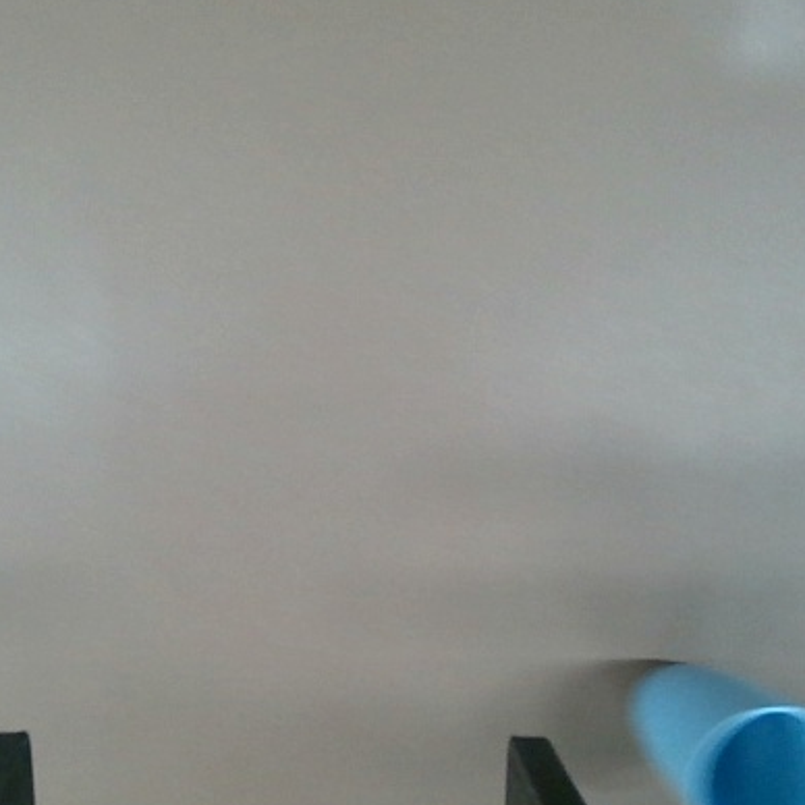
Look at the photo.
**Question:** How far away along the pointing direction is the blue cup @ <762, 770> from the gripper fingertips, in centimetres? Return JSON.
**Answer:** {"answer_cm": 26.3}

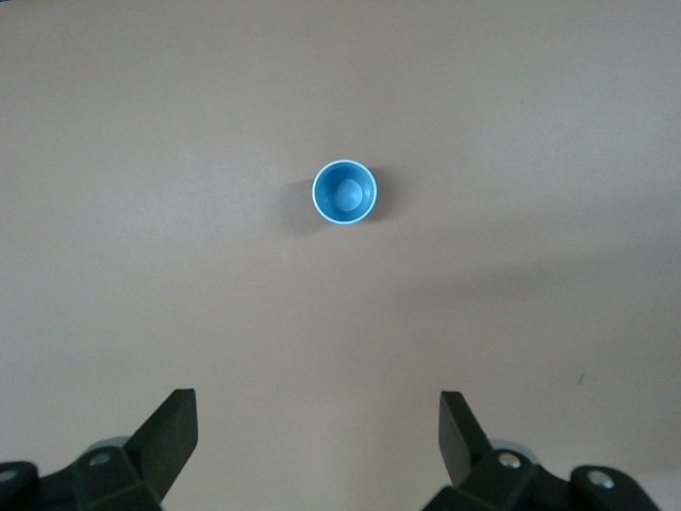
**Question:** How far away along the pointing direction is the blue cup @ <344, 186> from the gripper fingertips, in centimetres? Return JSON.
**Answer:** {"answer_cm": 42.0}

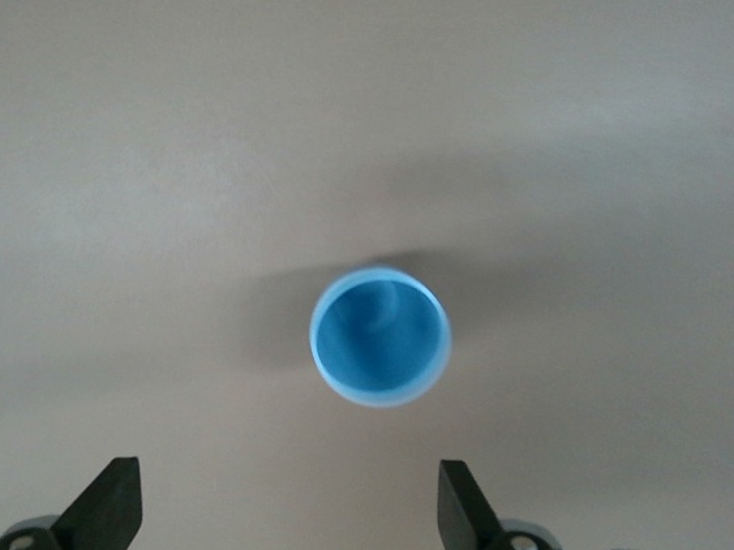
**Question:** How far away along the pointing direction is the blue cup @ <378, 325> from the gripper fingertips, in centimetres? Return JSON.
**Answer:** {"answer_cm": 22.6}

